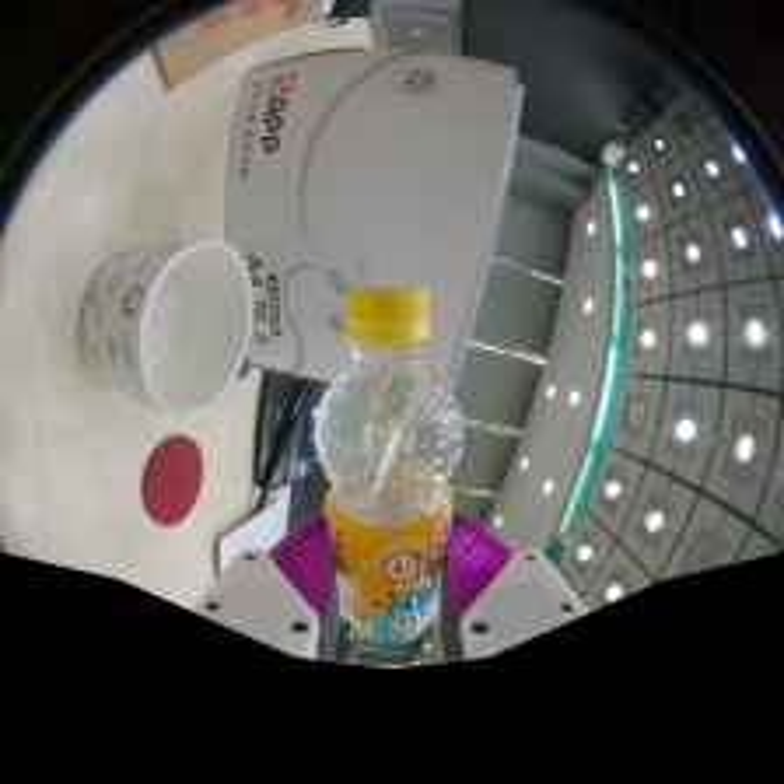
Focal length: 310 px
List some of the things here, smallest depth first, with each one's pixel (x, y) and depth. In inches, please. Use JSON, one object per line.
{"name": "white paper cup", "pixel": [166, 327], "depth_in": 6.6}
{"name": "red round coaster", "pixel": [173, 474], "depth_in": 8.3}

